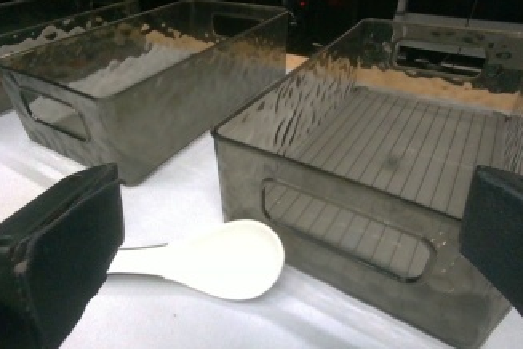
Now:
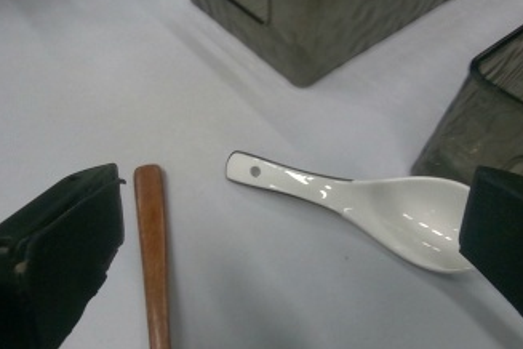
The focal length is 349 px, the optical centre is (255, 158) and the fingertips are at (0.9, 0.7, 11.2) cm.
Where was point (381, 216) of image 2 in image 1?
[198, 268]
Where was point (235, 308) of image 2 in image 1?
out of view
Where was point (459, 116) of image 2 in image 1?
[221, 166]
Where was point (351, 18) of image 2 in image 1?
[157, 123]
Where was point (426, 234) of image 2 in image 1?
[236, 271]
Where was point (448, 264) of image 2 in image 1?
[259, 289]
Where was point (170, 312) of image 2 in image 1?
out of view
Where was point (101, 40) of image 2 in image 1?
out of view
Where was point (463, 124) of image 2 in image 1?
[225, 170]
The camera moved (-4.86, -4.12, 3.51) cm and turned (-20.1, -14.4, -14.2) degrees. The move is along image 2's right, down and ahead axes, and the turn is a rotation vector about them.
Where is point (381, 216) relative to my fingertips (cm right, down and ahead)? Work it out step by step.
Match in image 1: (198, 268)
Lens distortion: small
Corrected for the turn = (198, 268) rotated by (20.1, 14.4, 14.2) degrees = (278, 136)
Parallax in x = 278 - 381 = -103 px
Pixels from centre = 278 - 255 = 23 px
Depth = (focal length * move right - pixels from centre * move ahead) / parallax = (349 * (-4.86) - 23 * 3.51) / (-103) = (-1696.14 - 80.73) / (-103) = -1776.87 / (-103) = 17.3 cm
Right of the camera = (x - centre x) * depth / focal length = (381 - 255) * 17.3 / 349 = 6.2 cm
Down from the camera = (y - centre y) * depth / focal length = (216 - 158) * 17.3 / 349 = 2.9 cm
Offset = (right, down, depth) - fingertips = (6.2, 2.9, 17.3) - (0.9, 0.7, 11.2) = (5.3, 2.2, 6.1) cm
Between the fingers? no
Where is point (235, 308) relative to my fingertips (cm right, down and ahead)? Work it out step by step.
Match in image 1: out of view, so can't triangulate
Depth by eye: about 15.9 cm
Right of the camera = (x - centre x) * depth / focal length = (235 - 255) * 15.9 / 349 = -0.9 cm
Down from the camera = (y - centre y) * depth / focal length = (308 - 158) * 15.9 / 349 = 6.8 cm
Offset = (right, down, depth) - fingertips = (-0.9, 6.8, 15.9) - (0.9, 0.7, 11.2) = (-1.8, 6.1, 4.7) cm
Between the fingers? no
